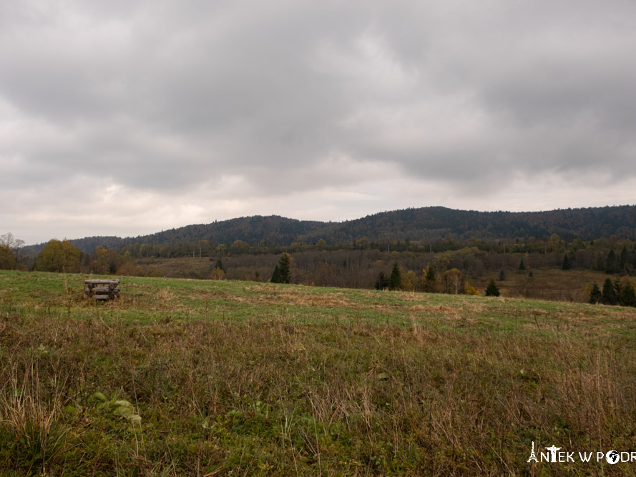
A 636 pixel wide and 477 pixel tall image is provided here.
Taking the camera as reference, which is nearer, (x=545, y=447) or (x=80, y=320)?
(x=545, y=447)

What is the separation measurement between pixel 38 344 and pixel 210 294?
46.1 feet

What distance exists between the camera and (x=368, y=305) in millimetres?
19461

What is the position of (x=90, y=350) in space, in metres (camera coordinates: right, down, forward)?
(-4.29, 2.12, 6.25)

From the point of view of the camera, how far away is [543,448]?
3.82m

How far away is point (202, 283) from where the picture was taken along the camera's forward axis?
2561 centimetres

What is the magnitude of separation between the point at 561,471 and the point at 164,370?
5554 mm

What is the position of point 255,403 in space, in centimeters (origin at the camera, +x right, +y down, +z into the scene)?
(-89, 239, 476)

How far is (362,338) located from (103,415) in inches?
244

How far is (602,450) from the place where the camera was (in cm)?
360

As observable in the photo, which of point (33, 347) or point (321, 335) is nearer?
point (33, 347)

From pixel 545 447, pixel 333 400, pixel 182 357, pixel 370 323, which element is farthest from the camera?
pixel 370 323

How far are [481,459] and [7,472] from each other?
4.43 m

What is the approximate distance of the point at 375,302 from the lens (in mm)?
21333

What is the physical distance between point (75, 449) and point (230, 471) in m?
1.52

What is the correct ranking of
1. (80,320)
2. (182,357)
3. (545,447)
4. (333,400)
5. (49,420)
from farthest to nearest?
(80,320) → (182,357) → (333,400) → (545,447) → (49,420)

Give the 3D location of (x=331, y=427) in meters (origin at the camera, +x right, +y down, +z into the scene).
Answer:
(0.18, 2.46, 4.27)

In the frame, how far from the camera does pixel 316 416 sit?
4.50 meters

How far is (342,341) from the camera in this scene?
843 centimetres

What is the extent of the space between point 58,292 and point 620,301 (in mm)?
79347

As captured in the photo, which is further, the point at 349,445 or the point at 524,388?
the point at 524,388

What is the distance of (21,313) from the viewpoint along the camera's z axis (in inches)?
352

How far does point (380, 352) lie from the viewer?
24.0ft
